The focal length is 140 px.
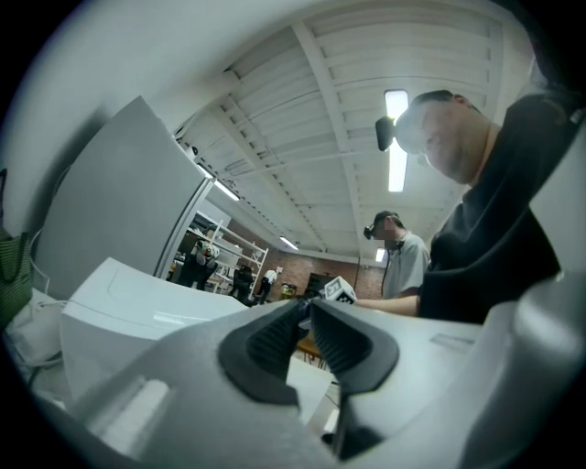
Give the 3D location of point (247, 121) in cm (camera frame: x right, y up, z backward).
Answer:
(-71.6, 161.2, -159.9)

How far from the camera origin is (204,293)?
40.4 cm

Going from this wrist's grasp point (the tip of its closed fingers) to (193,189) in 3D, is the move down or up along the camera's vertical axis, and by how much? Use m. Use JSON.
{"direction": "up", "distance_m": 0.269}

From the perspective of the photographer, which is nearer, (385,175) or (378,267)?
(385,175)

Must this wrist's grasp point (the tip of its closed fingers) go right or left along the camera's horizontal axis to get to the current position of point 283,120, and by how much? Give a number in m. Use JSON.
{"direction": "left", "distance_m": 0.194}

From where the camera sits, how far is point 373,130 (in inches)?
50.33

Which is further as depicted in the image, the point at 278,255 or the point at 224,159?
the point at 278,255

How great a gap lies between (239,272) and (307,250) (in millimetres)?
2569

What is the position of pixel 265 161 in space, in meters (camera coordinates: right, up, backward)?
(-0.569, 1.297, -2.291)

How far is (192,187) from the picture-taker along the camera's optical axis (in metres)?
0.555

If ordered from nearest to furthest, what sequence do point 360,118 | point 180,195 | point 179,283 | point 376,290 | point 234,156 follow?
point 180,195, point 360,118, point 179,283, point 234,156, point 376,290

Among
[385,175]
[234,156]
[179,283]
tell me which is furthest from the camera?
[234,156]

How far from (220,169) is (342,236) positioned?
3.739 m

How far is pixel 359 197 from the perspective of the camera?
2424mm

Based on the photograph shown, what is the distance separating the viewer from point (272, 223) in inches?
174.93

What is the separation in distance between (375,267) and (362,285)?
2.471 ft

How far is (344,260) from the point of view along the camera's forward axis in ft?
14.126

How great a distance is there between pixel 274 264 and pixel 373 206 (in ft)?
11.654

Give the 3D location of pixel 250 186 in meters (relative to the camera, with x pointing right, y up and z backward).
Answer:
(-1.099, 1.102, -3.035)

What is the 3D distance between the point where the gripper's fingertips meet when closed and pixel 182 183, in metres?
0.722

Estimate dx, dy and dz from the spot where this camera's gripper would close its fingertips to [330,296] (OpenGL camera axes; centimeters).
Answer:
(8.1, -12.0, -24.7)

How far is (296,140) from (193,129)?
6.458ft

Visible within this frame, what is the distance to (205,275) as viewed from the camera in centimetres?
175.7

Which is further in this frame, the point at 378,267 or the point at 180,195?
the point at 378,267

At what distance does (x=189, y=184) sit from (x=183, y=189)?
36 mm

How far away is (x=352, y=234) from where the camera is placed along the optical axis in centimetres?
376.2

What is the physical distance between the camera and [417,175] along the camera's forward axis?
5.001ft
